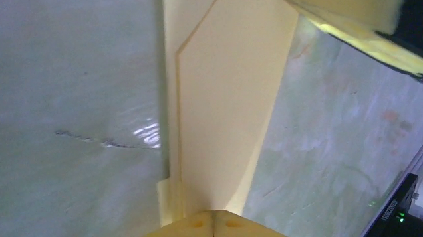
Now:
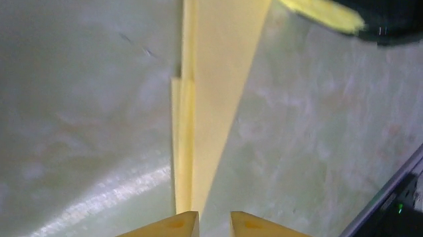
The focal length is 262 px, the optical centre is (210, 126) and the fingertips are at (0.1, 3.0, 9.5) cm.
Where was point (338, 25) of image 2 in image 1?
[392, 62]
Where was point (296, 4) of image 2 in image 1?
[334, 29]
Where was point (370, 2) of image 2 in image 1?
out of view
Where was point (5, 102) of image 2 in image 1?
out of view
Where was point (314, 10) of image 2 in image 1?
[367, 44]
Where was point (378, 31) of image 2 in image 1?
out of view
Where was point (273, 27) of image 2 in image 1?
[298, 57]
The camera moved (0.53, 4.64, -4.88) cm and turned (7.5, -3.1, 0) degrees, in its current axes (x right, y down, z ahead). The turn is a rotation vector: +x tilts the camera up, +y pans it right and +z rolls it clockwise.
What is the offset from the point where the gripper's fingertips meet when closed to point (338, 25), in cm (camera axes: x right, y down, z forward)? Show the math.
Same point in image 1: (392, 62)
Lens distortion: small
Corrected for the turn = (392, 62) rotated by (-7.5, 3.1, 0) degrees = (409, 96)
Shift in x = 409 − 338 = 71 px
Pixels from centre = 409 − 210 = 199 px
Depth = (focal length × move right − pixels from centre × move ahead) ÷ shift = (262 × 0.53 − 199 × (-4.88)) ÷ 71 = (138.86 − (-971.12)) ÷ 71 = 1109.98 ÷ 71 = 15.6 cm
Right of the camera = (x − centre x) × depth ÷ focal length = (338 − 210) × 15.6 ÷ 262 = 7.6 cm
Down from the camera = (y − centre y) × depth ÷ focal length = (25 − 126) × 15.6 ÷ 262 = -6.0 cm
Offset = (right, down, depth) − fingertips = (7.6, -6.0, 15.6) − (0.1, 3.0, 9.5) = (7.5, -9.0, 6.1) cm
Would the fingertips close on that exact spot? no
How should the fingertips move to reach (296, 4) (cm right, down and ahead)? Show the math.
Same point in image 1: (334, 29)
Lens distortion: small
Corrected for the turn = (334, 29) rotated by (-7.5, 3.1, 0) degrees = (347, 64)
Shift in y = 64 − 4 = 60 px
Pixels from centre = 64 − 126 = -62 px
Depth = (focal length × move down − pixels from centre × move ahead) ÷ shift = (262 × 4.64 − (-62) × (-4.88)) ÷ 60 = (1215.68 − 302.56) ÷ 60 = 913.12 ÷ 60 = 15.2 cm
Right of the camera = (x − centre x) × depth ÷ focal length = (296 − 210) × 15.2 ÷ 262 = 5.0 cm
Down from the camera = (y − centre y) × depth ÷ focal length = (4 − 126) × 15.2 ÷ 262 = -7.1 cm
Offset = (right, down, depth) − fingertips = (5.0, -7.1, 15.2) − (0.1, 3.0, 9.5) = (4.9, -10.1, 5.7) cm
Would the fingertips close on that exact spot? no
